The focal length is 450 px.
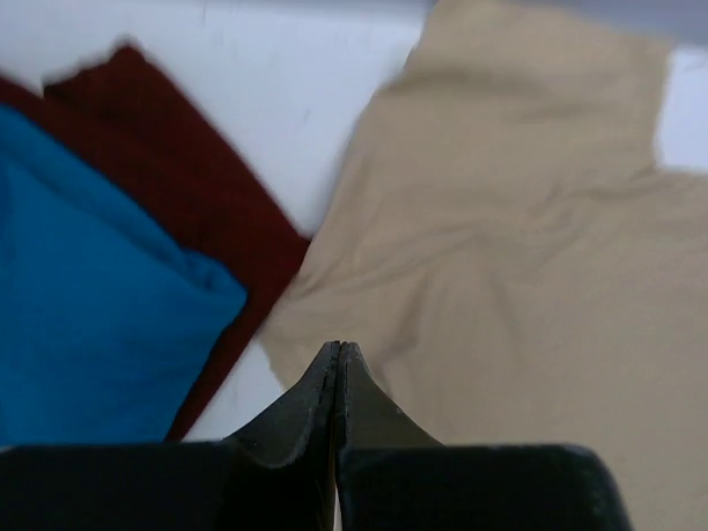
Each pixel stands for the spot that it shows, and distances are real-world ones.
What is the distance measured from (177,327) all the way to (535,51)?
0.290m

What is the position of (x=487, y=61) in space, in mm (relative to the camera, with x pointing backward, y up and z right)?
(-298, 135, 89)

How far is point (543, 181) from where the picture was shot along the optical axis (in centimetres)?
29.3

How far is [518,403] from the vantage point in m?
0.275

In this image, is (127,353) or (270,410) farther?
(127,353)

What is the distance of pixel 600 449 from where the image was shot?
0.910 ft

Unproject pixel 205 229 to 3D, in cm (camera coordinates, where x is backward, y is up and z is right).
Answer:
(-26.7, 2.1, -8.7)

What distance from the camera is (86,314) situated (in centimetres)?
25.0

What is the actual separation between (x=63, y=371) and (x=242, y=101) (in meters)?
0.186

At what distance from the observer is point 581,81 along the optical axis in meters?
0.304

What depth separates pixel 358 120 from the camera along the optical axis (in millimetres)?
286

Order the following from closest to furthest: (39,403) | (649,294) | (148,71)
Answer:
(39,403), (148,71), (649,294)

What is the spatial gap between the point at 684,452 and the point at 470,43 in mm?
304

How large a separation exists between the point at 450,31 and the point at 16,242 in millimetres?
291

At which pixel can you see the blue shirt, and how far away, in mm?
(83, 282), 252 mm

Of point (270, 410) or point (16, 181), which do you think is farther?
point (16, 181)

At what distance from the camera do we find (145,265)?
0.839 ft

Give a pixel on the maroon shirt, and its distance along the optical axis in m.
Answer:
(176, 144), 0.268 m

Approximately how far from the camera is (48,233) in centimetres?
25.3
